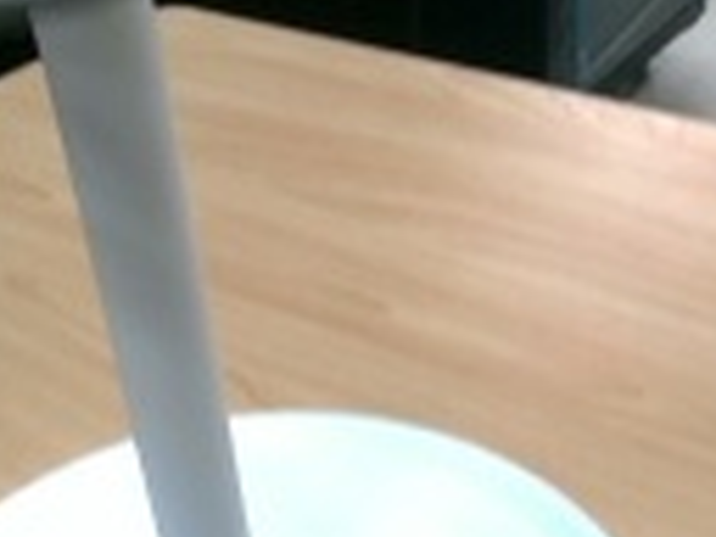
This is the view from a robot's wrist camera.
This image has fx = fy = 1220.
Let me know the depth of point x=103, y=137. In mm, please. 196
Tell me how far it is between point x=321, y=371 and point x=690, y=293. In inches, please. 5.2
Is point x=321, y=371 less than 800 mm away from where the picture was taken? Yes.
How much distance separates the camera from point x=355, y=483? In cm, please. 34.5
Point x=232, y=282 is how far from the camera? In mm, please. 458
